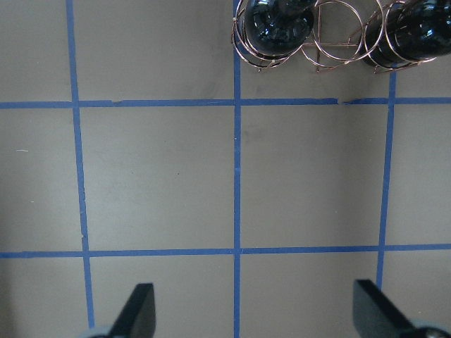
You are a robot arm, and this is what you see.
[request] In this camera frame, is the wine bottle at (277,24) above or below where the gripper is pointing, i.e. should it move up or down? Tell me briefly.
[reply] Nudge it up.
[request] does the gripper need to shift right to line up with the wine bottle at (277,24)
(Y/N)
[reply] Y
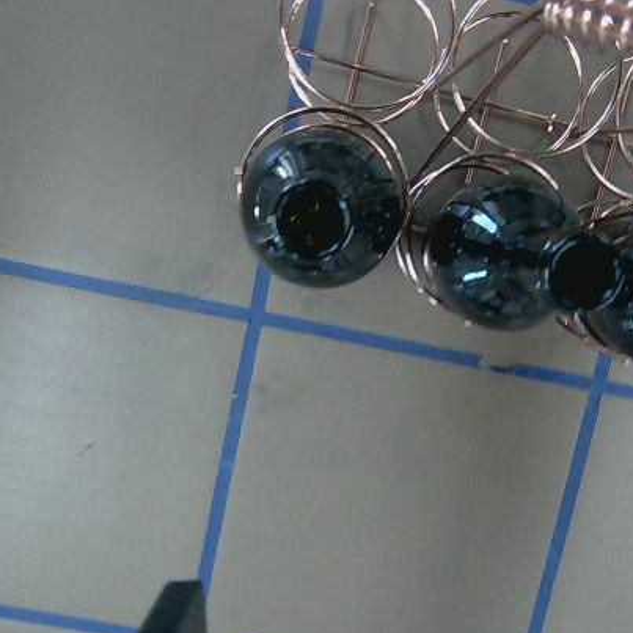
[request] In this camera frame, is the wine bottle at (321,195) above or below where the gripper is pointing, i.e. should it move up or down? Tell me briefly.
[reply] Nudge it up.
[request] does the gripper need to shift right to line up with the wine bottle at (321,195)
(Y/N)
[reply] N
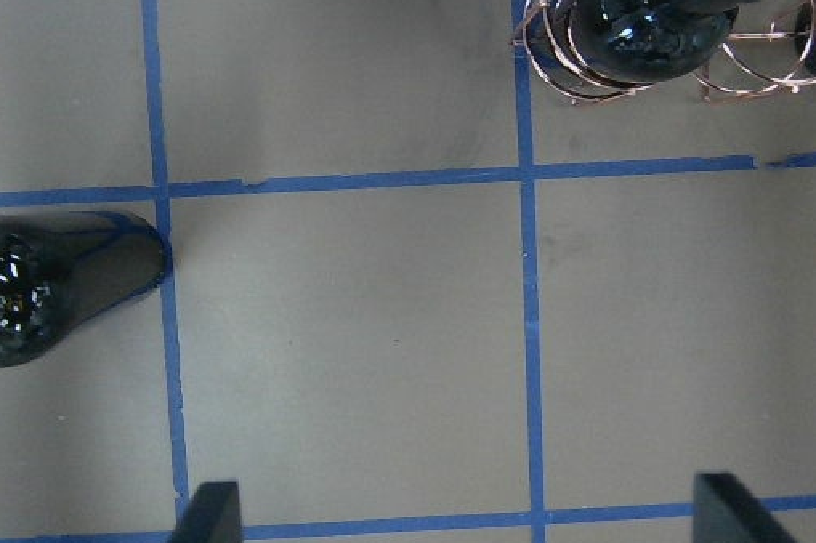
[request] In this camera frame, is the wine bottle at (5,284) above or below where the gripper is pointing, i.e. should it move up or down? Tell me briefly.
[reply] Nudge it up.
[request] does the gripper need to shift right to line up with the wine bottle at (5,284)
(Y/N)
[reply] N
